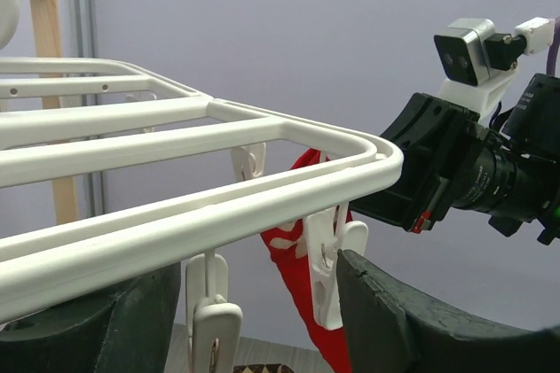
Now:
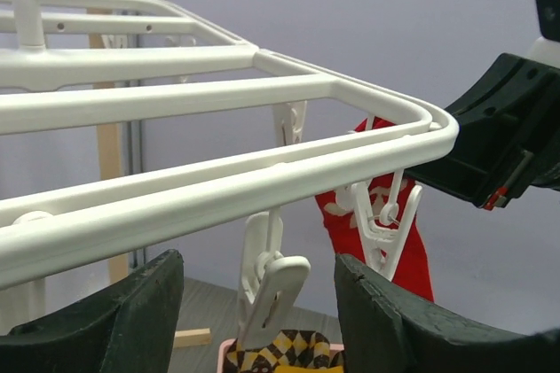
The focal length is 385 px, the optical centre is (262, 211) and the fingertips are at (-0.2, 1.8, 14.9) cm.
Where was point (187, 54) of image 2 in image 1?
[142, 108]
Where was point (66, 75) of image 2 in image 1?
[11, 136]
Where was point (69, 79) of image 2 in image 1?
[16, 139]
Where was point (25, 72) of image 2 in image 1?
out of view
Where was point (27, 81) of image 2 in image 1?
out of view
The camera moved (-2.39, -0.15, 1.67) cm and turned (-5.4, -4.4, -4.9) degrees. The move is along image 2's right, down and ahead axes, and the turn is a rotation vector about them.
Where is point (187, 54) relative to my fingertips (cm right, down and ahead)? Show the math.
Same point in image 1: (142, 108)
Lens distortion: small
With the camera's turn undone = (142, 108) rotated by (5.4, 4.4, 4.9) degrees = (181, 62)
Shift in y = 62 - 54 = 8 px, too small to triangulate
Estimated depth ≈ 25.0 cm
Right of the camera = (x - centre x) · depth / focal length = (187 - 262) · 25.0 / 385 = -4.9 cm
Down from the camera = (y - centre y) · depth / focal length = (54 - 211) · 25.0 / 385 = -10.2 cm
Offset = (right, down, depth) - fingertips = (-4.9, -10.2, 25.0) - (-0.2, 1.8, 14.9) = (-4.7, -12.0, 10.1) cm
Between the fingers? no
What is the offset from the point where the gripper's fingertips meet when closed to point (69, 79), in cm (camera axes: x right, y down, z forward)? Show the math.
Same point in image 1: (16, 139)
Lens distortion: too large to triangulate
Estimated depth ≈ 20.8 cm
Right of the camera = (x - centre x) · depth / focal length = (69 - 262) · 20.8 / 385 = -10.4 cm
Down from the camera = (y - centre y) · depth / focal length = (79 - 211) · 20.8 / 385 = -7.1 cm
Offset = (right, down, depth) - fingertips = (-10.4, -7.1, 20.8) - (-0.2, 1.8, 14.9) = (-10.2, -8.9, 5.9) cm
Between the fingers? no
